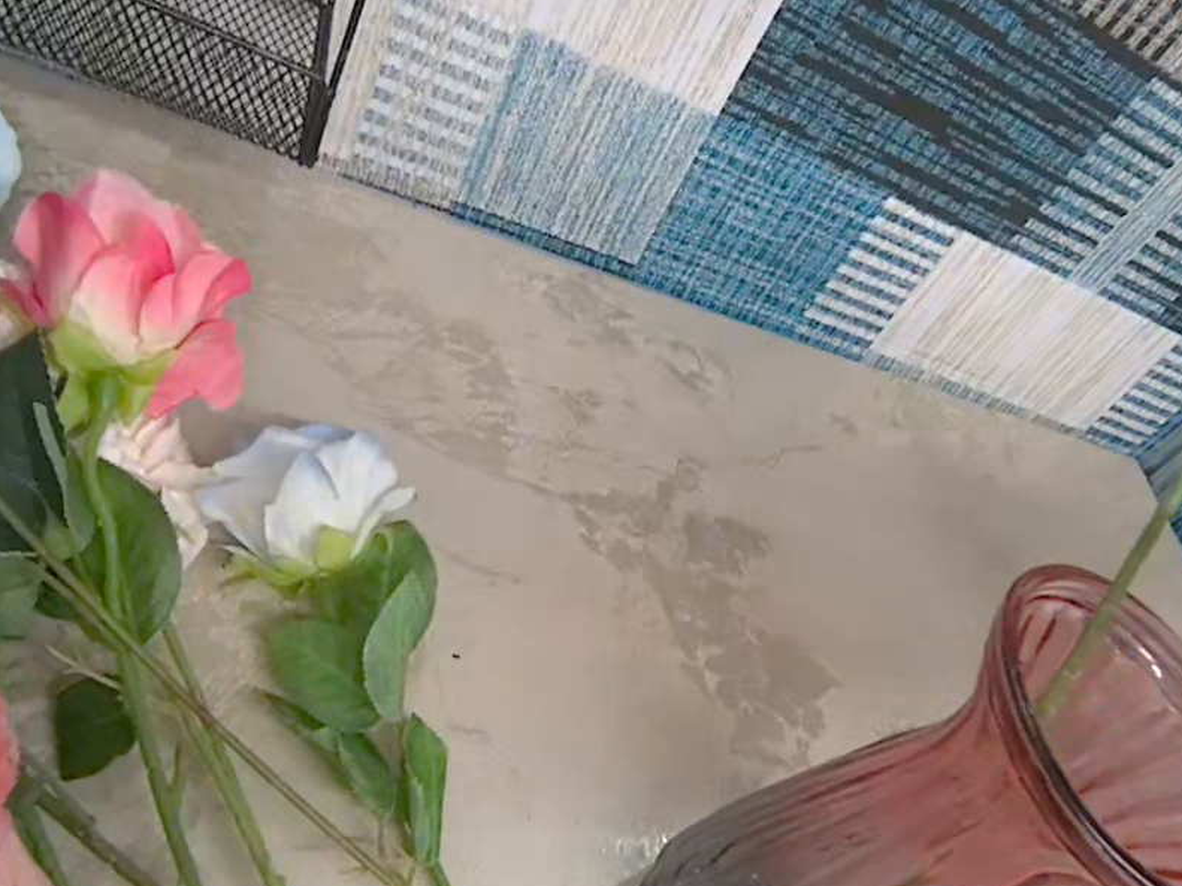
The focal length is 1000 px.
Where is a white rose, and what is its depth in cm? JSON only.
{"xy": [301, 489], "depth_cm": 37.6}
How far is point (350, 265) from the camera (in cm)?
53.7
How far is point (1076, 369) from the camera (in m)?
0.842
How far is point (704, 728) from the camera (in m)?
0.485
